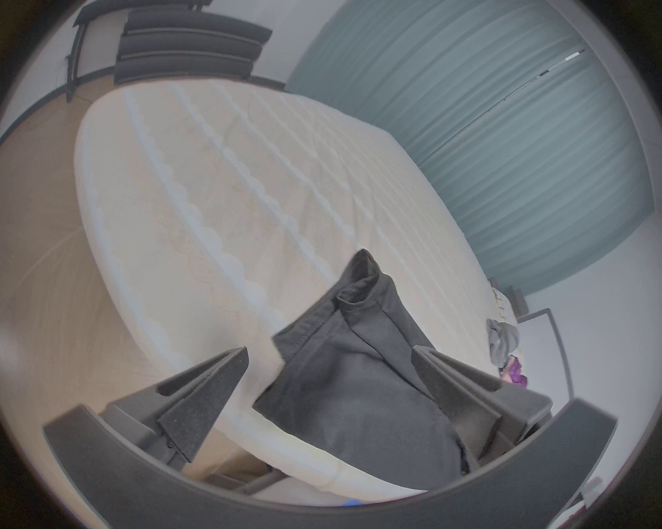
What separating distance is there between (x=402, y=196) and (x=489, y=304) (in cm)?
90.6

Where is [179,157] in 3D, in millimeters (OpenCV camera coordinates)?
(-155, -111, 132)

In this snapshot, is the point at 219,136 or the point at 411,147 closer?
the point at 219,136

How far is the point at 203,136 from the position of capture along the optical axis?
0.514 feet

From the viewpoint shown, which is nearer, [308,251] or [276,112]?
[308,251]

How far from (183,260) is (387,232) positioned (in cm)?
30.2

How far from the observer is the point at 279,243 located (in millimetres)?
168

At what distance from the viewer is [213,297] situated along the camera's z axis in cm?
11.6

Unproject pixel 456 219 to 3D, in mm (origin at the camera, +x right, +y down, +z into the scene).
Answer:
(1122, -403, 1365)

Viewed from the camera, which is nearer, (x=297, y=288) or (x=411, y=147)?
(x=297, y=288)

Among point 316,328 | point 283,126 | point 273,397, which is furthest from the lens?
point 283,126

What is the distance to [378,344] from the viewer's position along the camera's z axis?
17.2cm

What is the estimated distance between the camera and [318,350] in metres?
0.145

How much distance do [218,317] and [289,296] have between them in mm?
62

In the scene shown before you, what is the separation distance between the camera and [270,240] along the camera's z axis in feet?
0.539

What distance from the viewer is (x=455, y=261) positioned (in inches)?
22.66

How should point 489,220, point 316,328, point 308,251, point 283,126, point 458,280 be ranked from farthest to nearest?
point 489,220 → point 458,280 → point 283,126 → point 308,251 → point 316,328

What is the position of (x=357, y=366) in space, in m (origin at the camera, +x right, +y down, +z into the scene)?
(0.025, 0.096, 0.153)

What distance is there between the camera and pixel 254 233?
0.514 ft

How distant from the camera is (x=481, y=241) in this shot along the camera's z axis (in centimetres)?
132.6

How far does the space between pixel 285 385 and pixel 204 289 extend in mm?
93

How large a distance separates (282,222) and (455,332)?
0.422 m

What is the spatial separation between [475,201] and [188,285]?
1.799 metres
